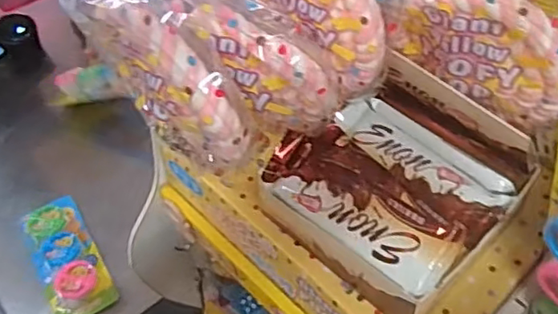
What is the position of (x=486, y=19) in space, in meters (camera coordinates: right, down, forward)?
(0.121, -0.080, 0.336)

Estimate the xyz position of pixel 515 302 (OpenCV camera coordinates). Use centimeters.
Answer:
(16.8, 10.3, 41.6)

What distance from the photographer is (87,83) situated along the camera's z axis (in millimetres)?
957

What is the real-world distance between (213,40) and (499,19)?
16.8 cm

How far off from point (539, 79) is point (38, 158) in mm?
875

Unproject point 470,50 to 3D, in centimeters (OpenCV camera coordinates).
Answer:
(12.0, -6.7, 36.0)

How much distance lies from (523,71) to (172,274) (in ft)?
1.420

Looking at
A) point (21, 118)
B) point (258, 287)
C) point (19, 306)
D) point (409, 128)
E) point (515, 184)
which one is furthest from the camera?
point (21, 118)

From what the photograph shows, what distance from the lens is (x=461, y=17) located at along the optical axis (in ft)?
1.123

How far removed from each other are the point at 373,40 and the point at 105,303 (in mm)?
555

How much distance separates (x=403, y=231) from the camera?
0.363 m

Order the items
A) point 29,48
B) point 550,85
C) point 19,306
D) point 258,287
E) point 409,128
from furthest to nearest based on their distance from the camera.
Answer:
point 29,48 → point 19,306 → point 258,287 → point 409,128 → point 550,85

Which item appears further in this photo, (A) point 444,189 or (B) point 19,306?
(B) point 19,306

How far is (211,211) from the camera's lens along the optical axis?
1.621ft

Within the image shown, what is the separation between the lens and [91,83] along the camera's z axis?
960mm

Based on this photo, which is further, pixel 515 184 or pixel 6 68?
pixel 6 68

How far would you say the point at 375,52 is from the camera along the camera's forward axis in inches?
14.72

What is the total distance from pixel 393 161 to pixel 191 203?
7.37 inches

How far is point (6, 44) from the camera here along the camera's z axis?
41.95 inches

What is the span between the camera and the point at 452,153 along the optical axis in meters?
0.414

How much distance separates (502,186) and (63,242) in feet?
1.899

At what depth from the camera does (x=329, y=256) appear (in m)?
0.401

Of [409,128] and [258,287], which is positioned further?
[258,287]
